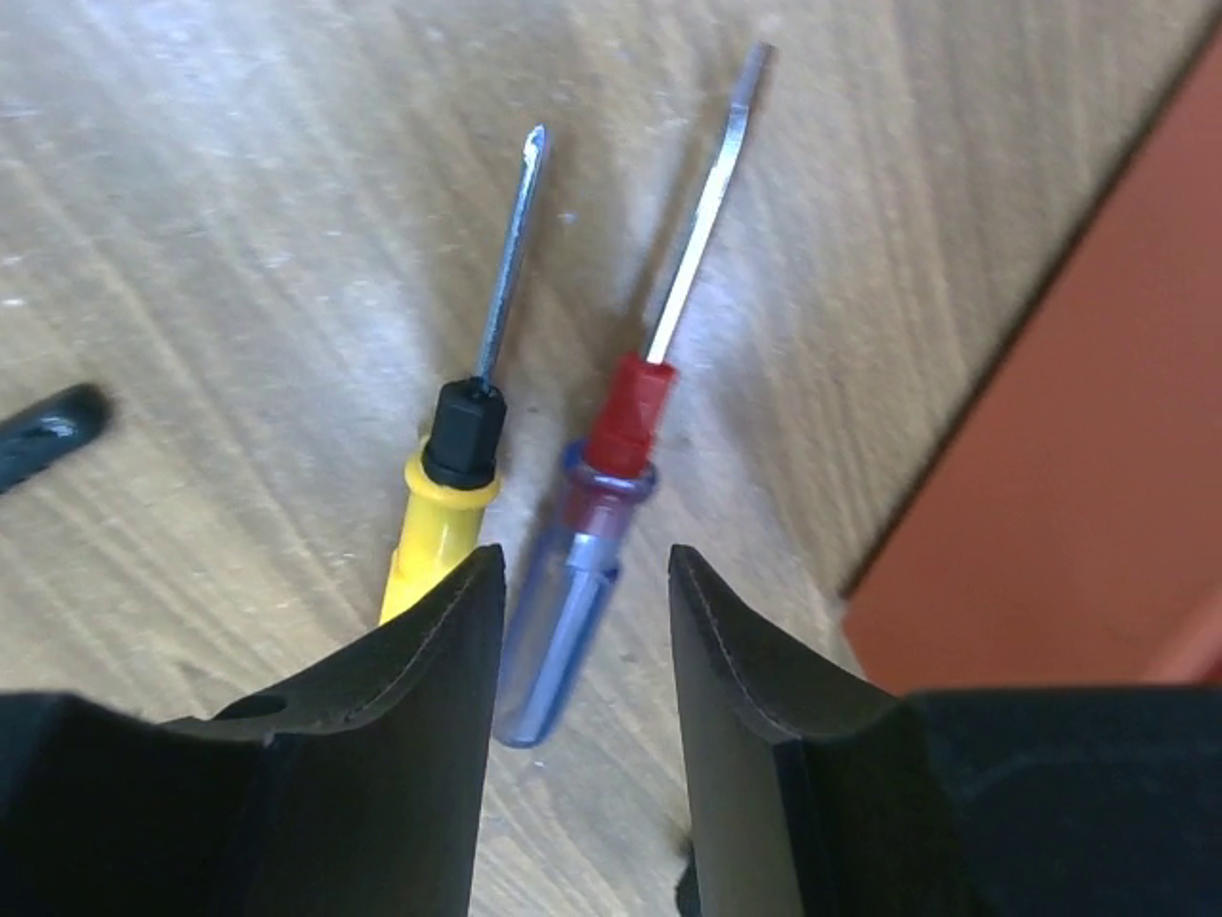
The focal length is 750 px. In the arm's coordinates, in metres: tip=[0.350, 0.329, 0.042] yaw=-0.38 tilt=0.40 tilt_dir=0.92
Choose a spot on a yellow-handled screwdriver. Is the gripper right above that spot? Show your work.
Yellow-handled screwdriver: pixel (443, 518)
Where the gripper would land: (583, 544)
Offset right in the image ≈ -0.028 m
Offset up in the image ≈ 0.007 m
Image right, in the arm's axes = (cos(yaw), sin(yaw)) = (cos(-0.38), sin(-0.38)) = (0.929, -0.371)
Image up, in the arm's axes = (-sin(yaw), cos(yaw)) = (0.371, 0.929)
Move = offset right * image right + offset up * image up = -0.028 * (0.929, -0.371) + 0.007 * (0.371, 0.929) = (-0.023, 0.017) m
New position = tip + move = (0.350, 0.329) + (-0.023, 0.017) = (0.327, 0.346) m
Length of the move = sqrt((-0.023)^2 + 0.017^2) = 0.029 m
Lined up (within 0.02 m)? 0.029 >= 0.02, so no
